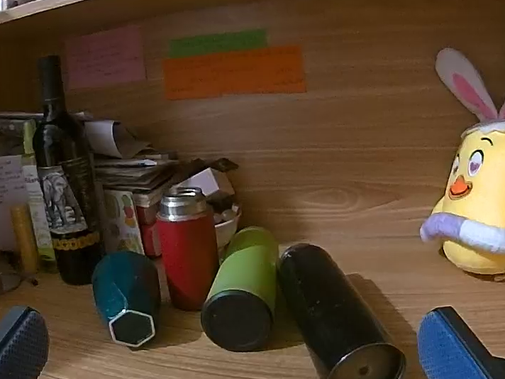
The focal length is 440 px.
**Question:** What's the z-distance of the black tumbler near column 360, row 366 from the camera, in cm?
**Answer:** It's 29.1cm away.

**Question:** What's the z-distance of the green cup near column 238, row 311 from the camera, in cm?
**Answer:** It's 37.5cm away.

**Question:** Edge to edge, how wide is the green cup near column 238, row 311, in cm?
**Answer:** Something like 5.8cm.

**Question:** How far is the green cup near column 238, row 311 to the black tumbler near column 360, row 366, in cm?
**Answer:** Estimated: 12.4cm.

